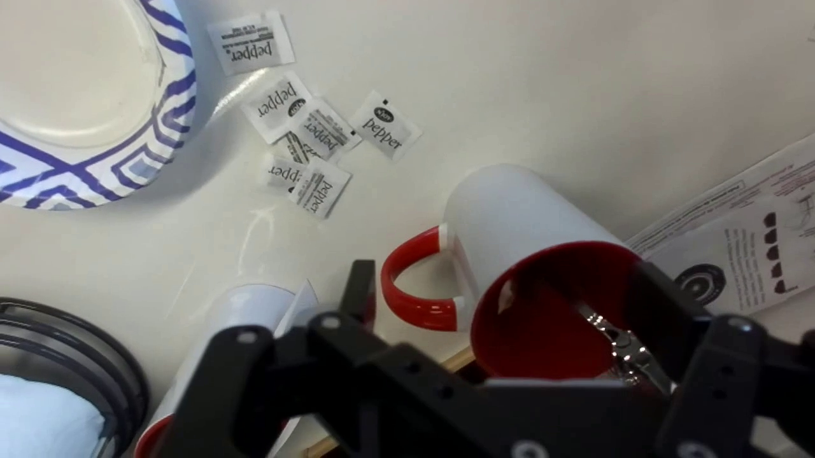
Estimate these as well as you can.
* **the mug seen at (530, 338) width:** 8.3 centimeters.
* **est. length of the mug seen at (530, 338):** 12.2 centimeters.
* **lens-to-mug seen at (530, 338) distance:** 24.3 centimeters.
